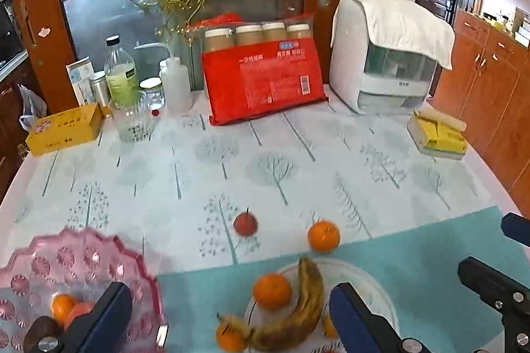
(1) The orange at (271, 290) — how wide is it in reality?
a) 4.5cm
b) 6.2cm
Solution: a) 4.5cm
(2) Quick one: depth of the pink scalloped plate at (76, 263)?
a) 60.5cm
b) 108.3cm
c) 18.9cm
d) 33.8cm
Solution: d) 33.8cm
